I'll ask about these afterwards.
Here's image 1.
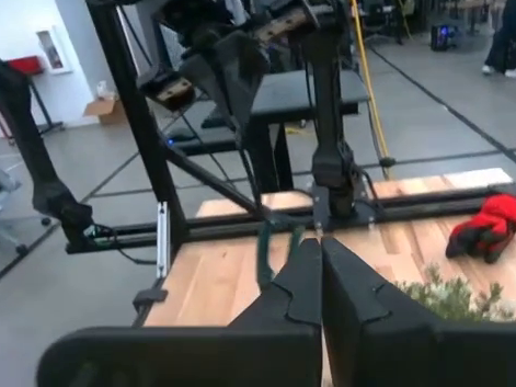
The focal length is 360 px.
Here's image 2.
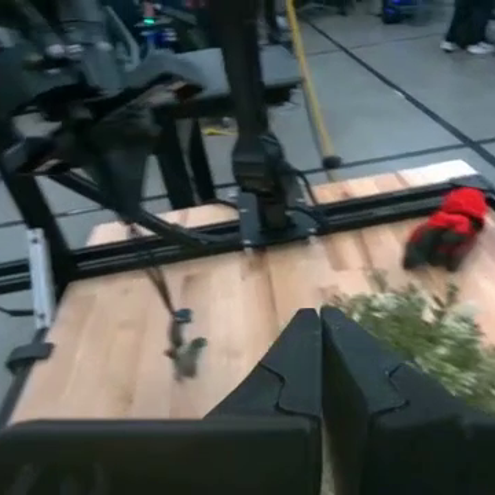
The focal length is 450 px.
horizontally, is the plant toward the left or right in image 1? right
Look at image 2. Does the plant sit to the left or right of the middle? right
